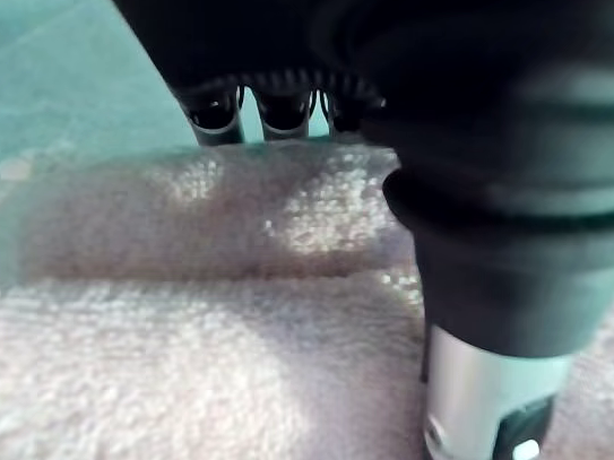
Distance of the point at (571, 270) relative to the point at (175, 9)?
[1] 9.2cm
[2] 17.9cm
[1]
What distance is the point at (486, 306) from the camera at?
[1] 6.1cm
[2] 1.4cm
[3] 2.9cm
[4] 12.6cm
[1]
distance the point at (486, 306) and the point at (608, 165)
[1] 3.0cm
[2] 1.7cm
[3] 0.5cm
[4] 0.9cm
[1]
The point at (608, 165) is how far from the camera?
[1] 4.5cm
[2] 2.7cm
[1]
